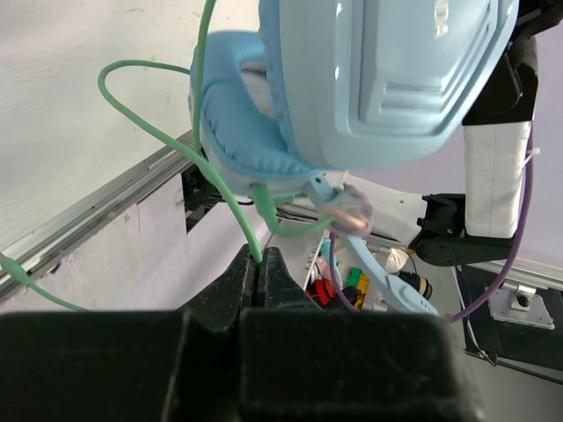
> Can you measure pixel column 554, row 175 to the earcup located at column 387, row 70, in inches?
29.3
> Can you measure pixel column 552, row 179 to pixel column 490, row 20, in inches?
28.4
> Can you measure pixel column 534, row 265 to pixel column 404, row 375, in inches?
37.6
